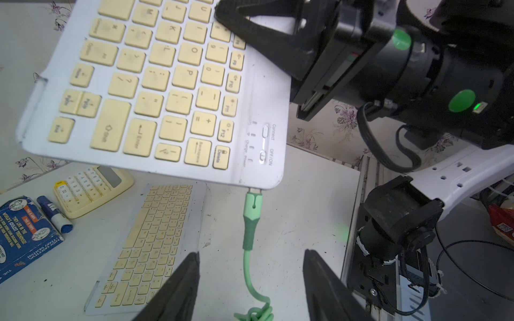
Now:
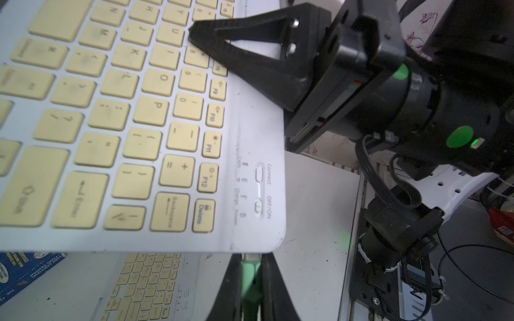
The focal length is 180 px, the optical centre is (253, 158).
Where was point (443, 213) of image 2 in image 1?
[443, 205]
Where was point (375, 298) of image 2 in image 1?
[372, 290]
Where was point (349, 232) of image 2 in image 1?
[348, 226]
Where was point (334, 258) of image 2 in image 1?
[332, 250]
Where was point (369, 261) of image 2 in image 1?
[368, 253]
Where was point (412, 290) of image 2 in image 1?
[410, 283]
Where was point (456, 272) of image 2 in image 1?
[454, 267]
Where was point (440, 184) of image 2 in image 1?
[443, 177]
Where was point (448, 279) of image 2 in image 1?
[446, 274]
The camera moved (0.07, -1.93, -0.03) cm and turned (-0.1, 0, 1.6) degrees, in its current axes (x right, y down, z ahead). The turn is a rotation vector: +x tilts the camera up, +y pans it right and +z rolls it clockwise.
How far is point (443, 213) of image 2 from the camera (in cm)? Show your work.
Match in image 1: (443, 205)
Lens distortion: small
With the camera's turn undone = (443, 205) rotated by (0.1, 0, -1.6) degrees = (444, 199)
Shift in y = 199 - 213 = -14 px
Pixels from centre = 199 - 158 = 41 px
Depth = (focal length · move down - pixels from centre · move ahead) / shift = (180 · (-1.93) - 41 · (-0.03)) / (-14) = (-347.4 - (-1.23)) / (-14) = -346.17 / (-14) = 24.7 cm
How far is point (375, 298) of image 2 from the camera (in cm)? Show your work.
Match in image 1: (372, 290)
Lens distortion: small, but non-square pixels can throw off triangulation
Depth by eye ≈ 29.0 cm
